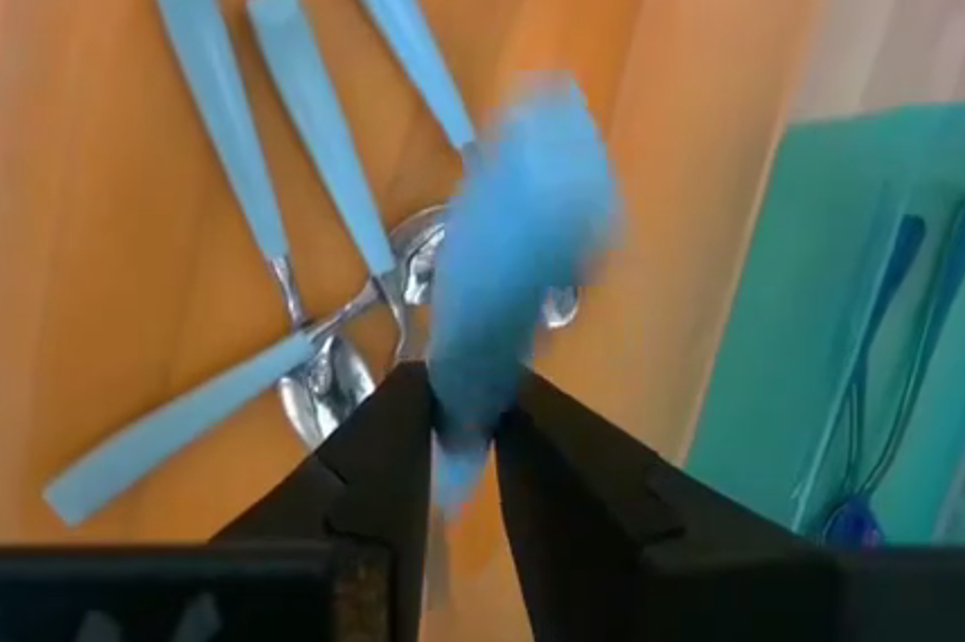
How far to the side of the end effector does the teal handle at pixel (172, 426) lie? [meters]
left: 0.078 meters
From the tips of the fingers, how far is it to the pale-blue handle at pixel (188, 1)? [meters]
approx. 0.143 meters
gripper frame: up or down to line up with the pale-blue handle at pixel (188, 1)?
up
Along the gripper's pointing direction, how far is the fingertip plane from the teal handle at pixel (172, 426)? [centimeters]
approx. 9.2 centimeters
